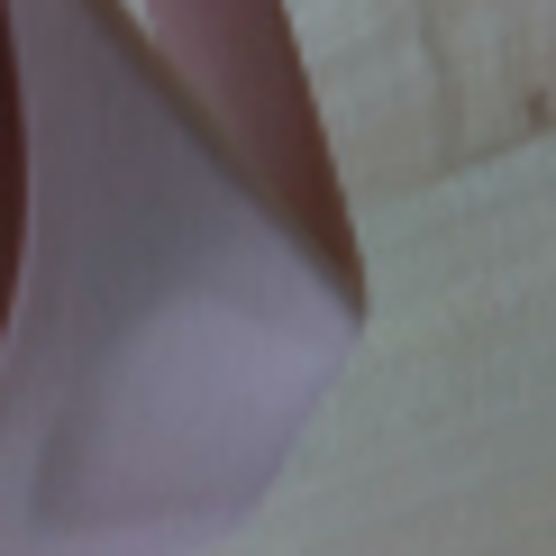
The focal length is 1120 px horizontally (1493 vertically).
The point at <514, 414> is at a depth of twenty centimetres.
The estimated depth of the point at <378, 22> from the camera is seventeen centimetres.
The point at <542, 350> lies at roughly nineteen centimetres from the camera.
